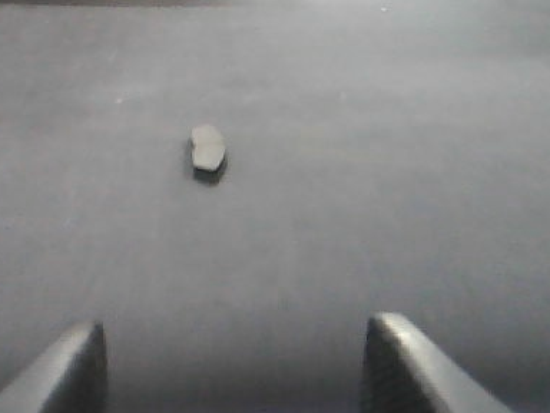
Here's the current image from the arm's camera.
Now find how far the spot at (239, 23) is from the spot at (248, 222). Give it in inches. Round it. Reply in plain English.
I'd say 27 in.
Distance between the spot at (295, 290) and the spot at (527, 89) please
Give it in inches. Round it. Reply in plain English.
Close to 22 in.
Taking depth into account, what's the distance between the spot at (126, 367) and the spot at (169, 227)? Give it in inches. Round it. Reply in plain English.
About 6 in.
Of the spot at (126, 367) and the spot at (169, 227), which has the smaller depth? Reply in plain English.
That would be the spot at (126, 367).
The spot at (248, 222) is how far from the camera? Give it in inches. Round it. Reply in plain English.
Estimated at 20 in.
